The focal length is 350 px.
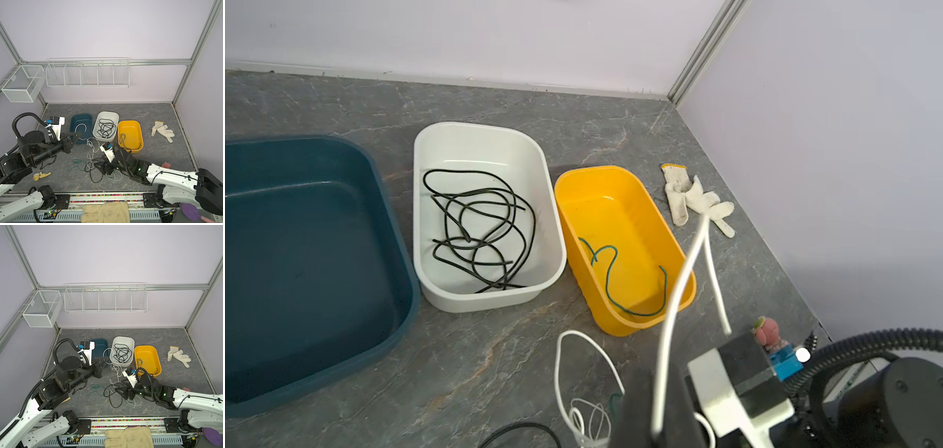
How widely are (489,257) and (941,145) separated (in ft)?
2.418

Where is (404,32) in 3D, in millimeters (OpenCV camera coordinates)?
(-276, -286, 591)

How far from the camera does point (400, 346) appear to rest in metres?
0.422

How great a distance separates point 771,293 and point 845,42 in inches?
19.03

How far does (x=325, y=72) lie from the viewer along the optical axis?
1.907ft

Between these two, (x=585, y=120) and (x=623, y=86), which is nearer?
(x=585, y=120)

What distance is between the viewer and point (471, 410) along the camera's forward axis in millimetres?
412

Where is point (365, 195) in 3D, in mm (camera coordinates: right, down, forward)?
(-252, -35, 471)

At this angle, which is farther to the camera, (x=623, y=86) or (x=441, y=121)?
(x=623, y=86)

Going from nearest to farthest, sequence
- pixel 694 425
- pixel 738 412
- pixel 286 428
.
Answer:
1. pixel 694 425
2. pixel 738 412
3. pixel 286 428

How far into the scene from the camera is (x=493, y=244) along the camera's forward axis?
1.685 ft

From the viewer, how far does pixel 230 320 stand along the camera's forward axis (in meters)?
0.389

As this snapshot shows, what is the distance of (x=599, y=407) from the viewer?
1.477 feet

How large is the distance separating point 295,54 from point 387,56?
0.108 metres

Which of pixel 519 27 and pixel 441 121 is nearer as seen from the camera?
pixel 441 121

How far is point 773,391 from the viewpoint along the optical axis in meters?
0.180

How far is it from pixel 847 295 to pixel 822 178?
232mm

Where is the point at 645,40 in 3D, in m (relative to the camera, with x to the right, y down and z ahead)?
(0.145, -0.397, 0.770)

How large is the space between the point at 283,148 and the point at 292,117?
0.116 m

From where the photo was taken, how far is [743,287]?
644 millimetres

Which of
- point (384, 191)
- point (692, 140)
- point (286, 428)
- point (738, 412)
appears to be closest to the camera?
point (738, 412)

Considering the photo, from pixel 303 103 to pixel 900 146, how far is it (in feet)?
3.069

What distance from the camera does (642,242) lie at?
1.962 feet
